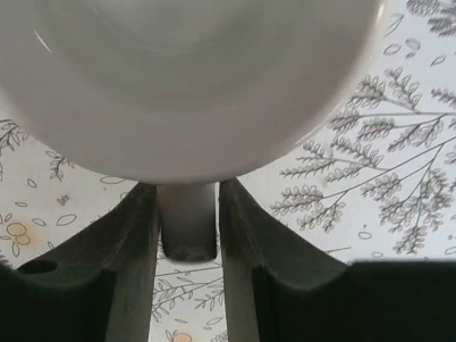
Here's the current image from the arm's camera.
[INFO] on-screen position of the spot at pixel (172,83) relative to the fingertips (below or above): above
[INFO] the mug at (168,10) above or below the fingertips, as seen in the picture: above
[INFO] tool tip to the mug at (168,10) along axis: 4 cm
